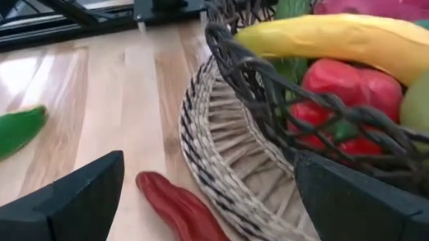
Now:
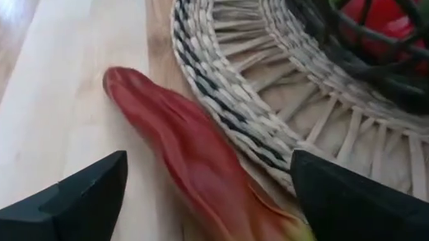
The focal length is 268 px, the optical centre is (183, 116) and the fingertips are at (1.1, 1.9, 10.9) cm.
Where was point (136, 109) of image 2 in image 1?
[160, 205]
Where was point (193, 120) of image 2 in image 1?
[196, 210]
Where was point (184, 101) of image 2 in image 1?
[190, 196]
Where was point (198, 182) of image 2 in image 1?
out of view
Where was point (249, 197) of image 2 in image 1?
out of view
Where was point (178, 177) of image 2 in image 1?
out of view
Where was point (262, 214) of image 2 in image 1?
out of view
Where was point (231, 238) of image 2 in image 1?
out of view
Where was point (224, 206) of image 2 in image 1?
out of view
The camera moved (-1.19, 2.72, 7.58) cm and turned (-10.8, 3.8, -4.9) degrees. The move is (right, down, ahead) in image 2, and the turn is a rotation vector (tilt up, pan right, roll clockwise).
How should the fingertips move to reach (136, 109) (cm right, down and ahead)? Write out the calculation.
Match in image 1: (160, 205)
Lens distortion: small
With the camera's turn undone = (160, 205) rotated by (10.8, -3.8, 4.9) degrees = (138, 149)
Shift in y = 149 - 109 = 40 px
Pixels from centre = 149 - 116 = 33 px
Depth = (focal length * move down - pixels from centre * move ahead) / shift = (268 * 2.72 - 33 * 7.58) / 40 = (728.96 - 250.14) / 40 = 478.82 / 40 = 12.0 cm
Right of the camera = (x - centre x) * depth / focal length = (136 - 183) * 12.0 / 268 = -2.1 cm
Down from the camera = (y - centre y) * depth / focal length = (109 - 116) * 12.0 / 268 = -0.3 cm
From the fingertips = (right, down, depth) - fingertips = (-2.1, -0.3, 12.0) - (1.1, 1.9, 10.9) = (-3.2, -2.2, 1.1) cm
Between the fingers? no
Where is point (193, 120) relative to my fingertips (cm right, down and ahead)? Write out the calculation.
Match in image 1: (196, 210)
Lens distortion: small
With the camera's turn undone = (196, 210) rotated by (10.8, -3.8, 4.9) degrees = (172, 156)
Shift in y = 156 - 120 = 36 px
Pixels from centre = 156 - 116 = 40 px
Depth = (focal length * move down - pixels from centre * move ahead) / shift = (268 * 2.72 - 40 * 7.58) / 36 = (728.96 - 303.2) / 36 = 425.76 / 36 = 11.8 cm
Right of the camera = (x - centre x) * depth / focal length = (193 - 183) * 11.8 / 268 = 0.4 cm
Down from the camera = (y - centre y) * depth / focal length = (120 - 116) * 11.8 / 268 = 0.2 cm
From the fingertips = (right, down, depth) - fingertips = (0.4, 0.2, 11.8) - (1.1, 1.9, 10.9) = (-0.7, -1.7, 0.9) cm
Between the fingers? maybe
